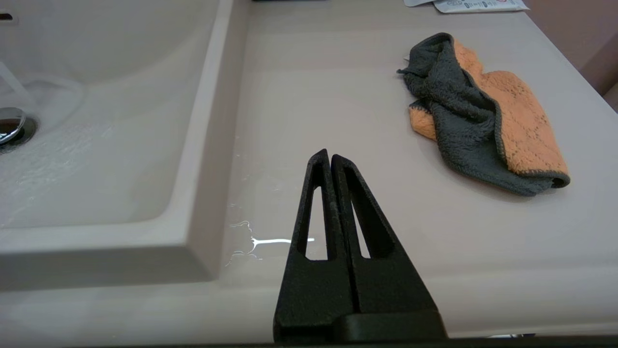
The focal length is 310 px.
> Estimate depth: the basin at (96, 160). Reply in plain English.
It's roughly 32.8 centimetres from the lens.
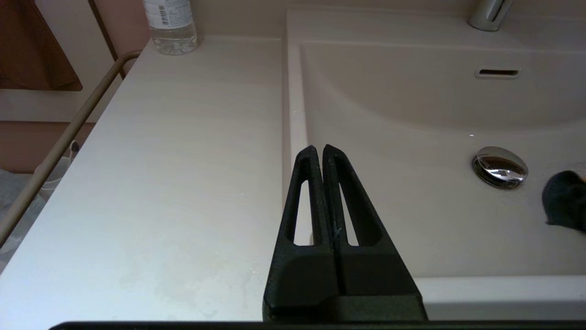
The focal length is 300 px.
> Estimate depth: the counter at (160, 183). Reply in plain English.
It's roughly 31.0 centimetres from the lens.
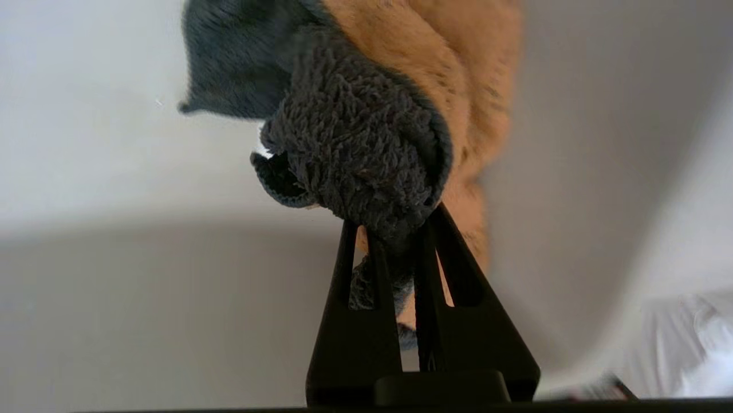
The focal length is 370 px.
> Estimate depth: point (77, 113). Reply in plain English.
It's roughly 17.8 centimetres from the lens.
